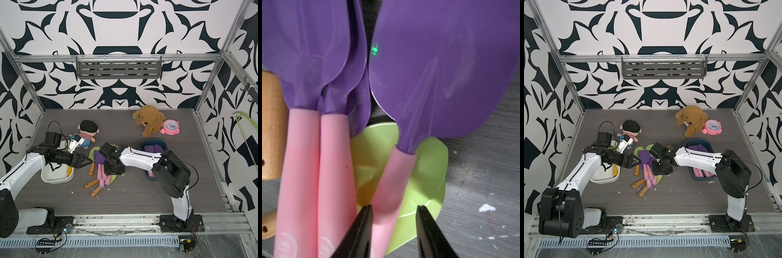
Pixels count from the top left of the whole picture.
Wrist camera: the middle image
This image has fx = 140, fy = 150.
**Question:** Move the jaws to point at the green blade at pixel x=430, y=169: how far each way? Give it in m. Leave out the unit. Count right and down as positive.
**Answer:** 0.022, -0.020

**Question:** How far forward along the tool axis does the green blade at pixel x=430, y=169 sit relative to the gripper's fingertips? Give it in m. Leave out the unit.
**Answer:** 0.015

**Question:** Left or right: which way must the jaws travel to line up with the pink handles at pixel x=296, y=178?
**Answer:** left

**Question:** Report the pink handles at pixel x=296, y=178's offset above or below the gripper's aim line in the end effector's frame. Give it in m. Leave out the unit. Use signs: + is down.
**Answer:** -0.025

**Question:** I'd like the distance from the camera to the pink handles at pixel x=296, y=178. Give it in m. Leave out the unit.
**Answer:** 0.086

